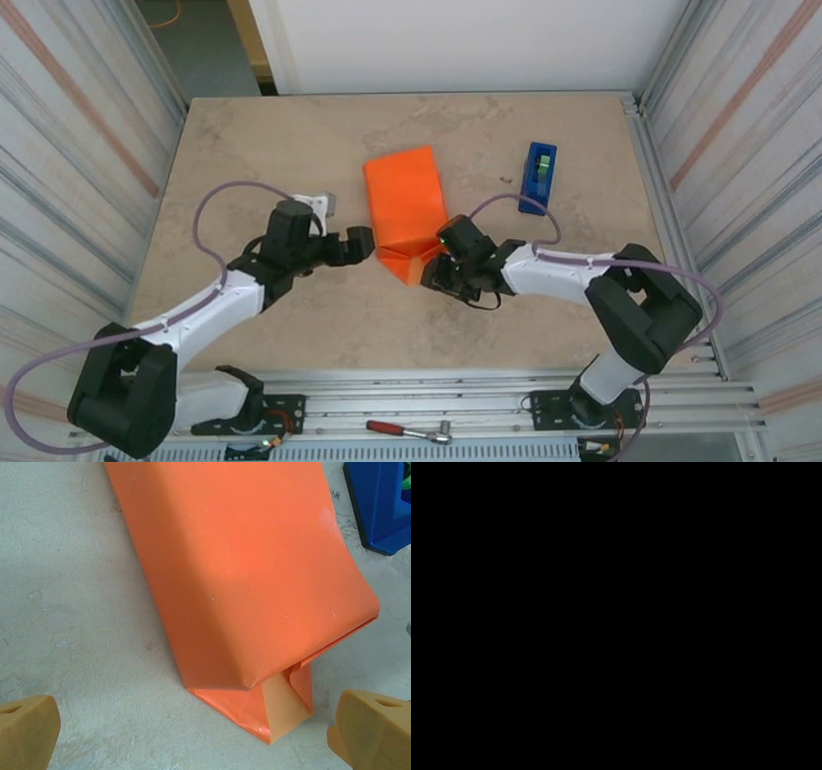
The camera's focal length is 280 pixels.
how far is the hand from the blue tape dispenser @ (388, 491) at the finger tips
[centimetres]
41.0
